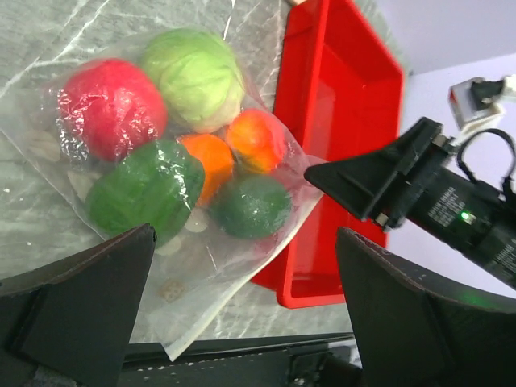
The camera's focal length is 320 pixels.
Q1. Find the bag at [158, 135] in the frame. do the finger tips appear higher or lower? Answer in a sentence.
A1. The finger tips are lower in the frame.

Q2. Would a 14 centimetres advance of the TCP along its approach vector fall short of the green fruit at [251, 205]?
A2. no

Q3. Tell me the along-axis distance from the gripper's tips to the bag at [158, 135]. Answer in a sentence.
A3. The fingertips would draw even with the bag after a forward move of 10.6 centimetres.

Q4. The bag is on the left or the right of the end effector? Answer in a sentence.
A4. For alignment with the bag, the direction of travel is left.

